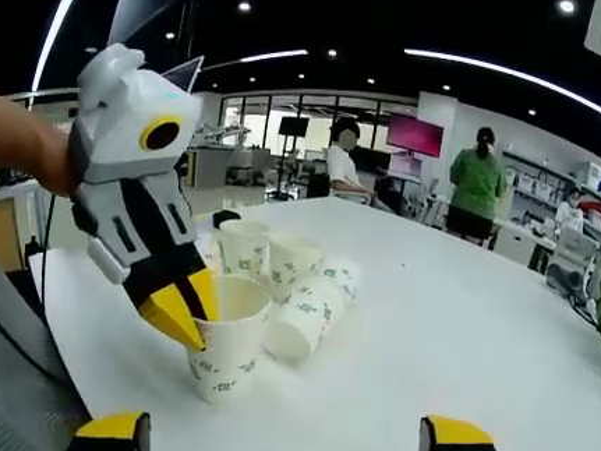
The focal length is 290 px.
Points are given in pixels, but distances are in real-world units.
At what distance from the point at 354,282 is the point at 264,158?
5.245m

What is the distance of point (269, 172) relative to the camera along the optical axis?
17.904 feet

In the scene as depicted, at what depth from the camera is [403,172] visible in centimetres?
309.6

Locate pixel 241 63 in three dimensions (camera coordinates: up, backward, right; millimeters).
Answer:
(3032, -4746, -1000)

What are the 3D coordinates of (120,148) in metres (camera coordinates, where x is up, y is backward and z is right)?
(0.050, -0.147, -0.105)

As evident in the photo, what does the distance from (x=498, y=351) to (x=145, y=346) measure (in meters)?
0.486

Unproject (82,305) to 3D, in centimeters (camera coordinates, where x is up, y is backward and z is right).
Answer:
(-9.2, -29.9, -28.7)

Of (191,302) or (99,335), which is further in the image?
(99,335)

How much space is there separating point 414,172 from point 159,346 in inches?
126.25

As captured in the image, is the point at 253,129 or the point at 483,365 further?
the point at 253,129

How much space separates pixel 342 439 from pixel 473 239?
2.457 meters

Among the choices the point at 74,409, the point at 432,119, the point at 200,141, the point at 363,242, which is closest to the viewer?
the point at 74,409

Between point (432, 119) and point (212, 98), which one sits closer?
point (432, 119)

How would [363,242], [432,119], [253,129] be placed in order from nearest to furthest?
1. [363,242]
2. [432,119]
3. [253,129]

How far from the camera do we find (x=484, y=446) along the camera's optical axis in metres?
0.062

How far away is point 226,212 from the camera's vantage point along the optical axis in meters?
0.696

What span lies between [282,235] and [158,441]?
0.309 meters

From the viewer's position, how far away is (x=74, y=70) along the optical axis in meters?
3.609

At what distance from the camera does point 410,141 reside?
2921 millimetres

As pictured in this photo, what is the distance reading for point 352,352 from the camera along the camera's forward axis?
31.2 cm

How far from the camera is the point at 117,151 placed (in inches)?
5.79

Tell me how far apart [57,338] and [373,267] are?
0.557m

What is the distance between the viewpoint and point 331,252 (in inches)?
24.80
